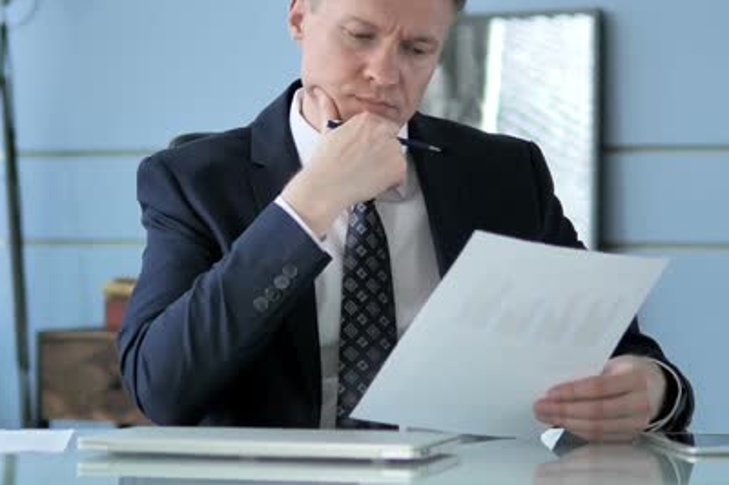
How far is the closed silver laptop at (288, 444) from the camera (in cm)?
268.1
